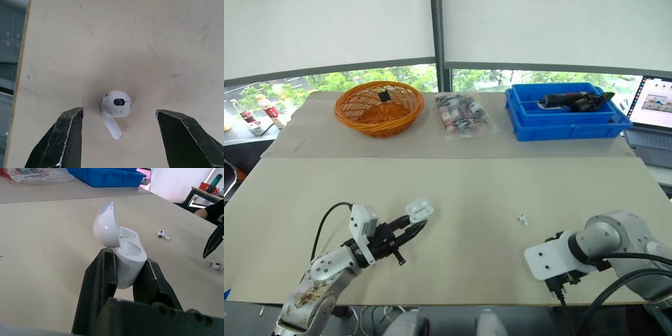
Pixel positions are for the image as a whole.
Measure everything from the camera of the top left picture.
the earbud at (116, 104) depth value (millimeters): 106
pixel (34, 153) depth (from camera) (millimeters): 63
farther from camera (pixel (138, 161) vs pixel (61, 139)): pixel (138, 161)
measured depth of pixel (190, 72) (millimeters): 108
